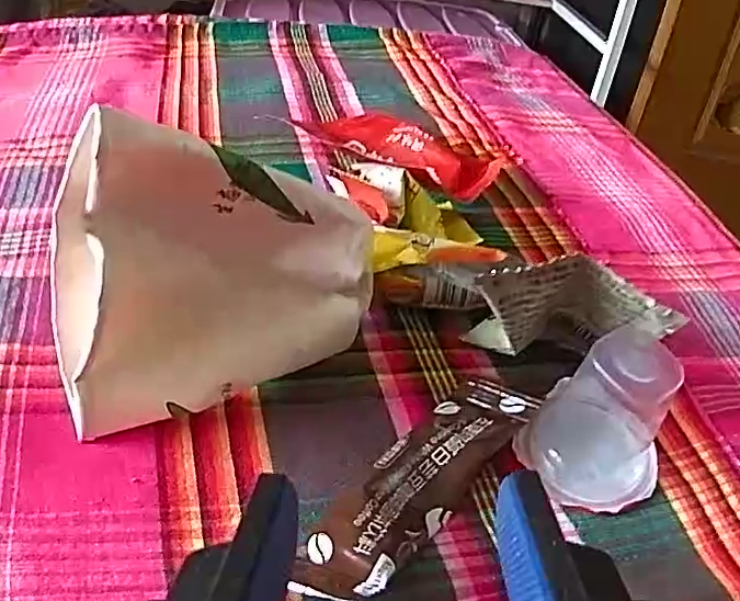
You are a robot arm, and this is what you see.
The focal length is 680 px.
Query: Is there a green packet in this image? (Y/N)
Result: N
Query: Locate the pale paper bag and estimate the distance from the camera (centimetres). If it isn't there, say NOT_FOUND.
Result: [196, 276], 17.7 cm
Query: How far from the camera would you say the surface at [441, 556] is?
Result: I'd say 15.9 cm.
